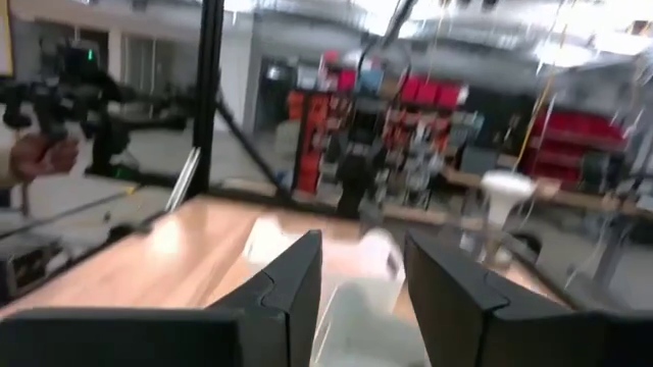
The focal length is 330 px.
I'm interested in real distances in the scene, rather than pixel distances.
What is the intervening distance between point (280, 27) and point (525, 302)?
4637mm

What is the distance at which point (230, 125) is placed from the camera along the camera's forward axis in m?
0.739

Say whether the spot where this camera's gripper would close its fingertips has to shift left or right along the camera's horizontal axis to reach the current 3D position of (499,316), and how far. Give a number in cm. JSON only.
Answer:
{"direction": "right", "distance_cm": 1.9}

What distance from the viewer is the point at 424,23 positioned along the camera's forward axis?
3.969 metres

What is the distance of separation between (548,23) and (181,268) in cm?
485.1

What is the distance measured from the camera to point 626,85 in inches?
152.26

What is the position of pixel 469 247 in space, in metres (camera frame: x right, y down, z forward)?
(0.235, 0.101, 0.545)

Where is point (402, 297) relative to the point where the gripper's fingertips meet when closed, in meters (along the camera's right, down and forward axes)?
(0.098, 0.145, 0.375)

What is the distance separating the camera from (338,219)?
76.6 cm

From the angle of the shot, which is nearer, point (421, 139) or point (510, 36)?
point (421, 139)

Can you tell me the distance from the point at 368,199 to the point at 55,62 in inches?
28.86

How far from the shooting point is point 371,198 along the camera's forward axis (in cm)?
74.4

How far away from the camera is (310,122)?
8.897ft

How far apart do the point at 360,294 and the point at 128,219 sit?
0.464m

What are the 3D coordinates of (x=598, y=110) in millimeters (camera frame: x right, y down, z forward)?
(3274, -922, 3957)

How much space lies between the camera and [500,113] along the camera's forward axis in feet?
13.615

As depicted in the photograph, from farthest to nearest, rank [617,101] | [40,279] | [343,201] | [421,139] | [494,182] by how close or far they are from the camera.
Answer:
[617,101] → [421,139] → [343,201] → [494,182] → [40,279]

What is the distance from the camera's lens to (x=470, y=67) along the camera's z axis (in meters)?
4.108

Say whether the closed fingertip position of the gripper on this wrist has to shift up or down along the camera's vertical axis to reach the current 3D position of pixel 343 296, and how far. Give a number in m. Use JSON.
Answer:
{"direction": "down", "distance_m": 0.091}

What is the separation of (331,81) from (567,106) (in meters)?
3.194

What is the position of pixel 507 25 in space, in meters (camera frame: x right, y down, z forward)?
(2.112, -1.896, 3.852)

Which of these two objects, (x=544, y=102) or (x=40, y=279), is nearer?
(x=40, y=279)

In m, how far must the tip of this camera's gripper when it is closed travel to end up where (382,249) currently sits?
0.376

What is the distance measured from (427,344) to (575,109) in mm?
5033

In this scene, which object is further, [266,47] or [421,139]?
[266,47]

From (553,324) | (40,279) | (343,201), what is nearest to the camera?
(553,324)

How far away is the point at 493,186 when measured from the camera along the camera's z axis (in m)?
0.624
